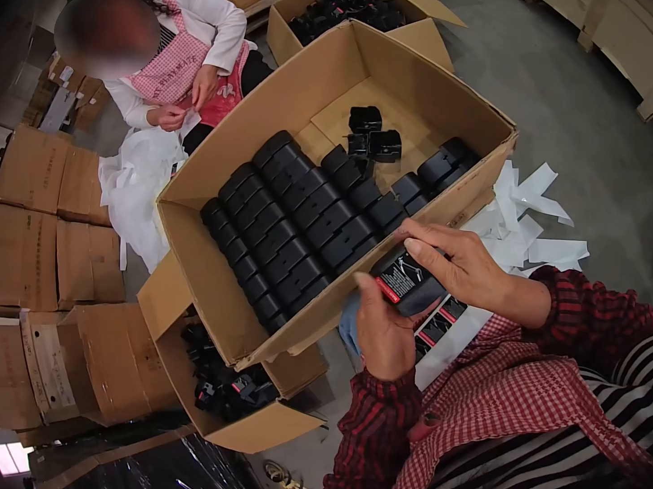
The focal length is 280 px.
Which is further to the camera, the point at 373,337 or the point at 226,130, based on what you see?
the point at 226,130

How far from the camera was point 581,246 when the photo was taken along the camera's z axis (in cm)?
60.9

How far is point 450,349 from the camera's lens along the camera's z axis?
0.399 metres

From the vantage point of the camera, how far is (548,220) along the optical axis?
0.676 meters

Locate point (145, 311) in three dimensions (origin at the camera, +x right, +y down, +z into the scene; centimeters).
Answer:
(-76.3, 27.0, 94.9)

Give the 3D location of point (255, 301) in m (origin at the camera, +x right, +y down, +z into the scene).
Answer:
(-0.177, 0.140, 0.665)

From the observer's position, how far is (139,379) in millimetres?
903

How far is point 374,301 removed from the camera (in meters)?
0.269

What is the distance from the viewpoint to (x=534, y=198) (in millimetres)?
699

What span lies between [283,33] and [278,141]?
0.670 meters

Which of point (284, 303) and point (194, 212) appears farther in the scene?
point (194, 212)

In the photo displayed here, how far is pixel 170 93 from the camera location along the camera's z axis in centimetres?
64.1

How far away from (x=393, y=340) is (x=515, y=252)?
70.0 cm

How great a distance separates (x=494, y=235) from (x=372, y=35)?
67.2 cm

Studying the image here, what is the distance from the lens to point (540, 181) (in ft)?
2.275

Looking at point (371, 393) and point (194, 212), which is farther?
point (194, 212)

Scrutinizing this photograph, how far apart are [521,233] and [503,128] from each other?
0.484 m

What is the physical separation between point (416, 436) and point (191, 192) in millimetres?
748

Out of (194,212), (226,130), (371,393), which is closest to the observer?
(371,393)

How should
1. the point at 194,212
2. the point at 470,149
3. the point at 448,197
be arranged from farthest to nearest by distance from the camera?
1. the point at 194,212
2. the point at 470,149
3. the point at 448,197

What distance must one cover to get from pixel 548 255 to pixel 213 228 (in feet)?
3.379

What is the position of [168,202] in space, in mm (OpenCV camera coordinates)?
(-432, -116, 658)

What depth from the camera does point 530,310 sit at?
0.732 feet
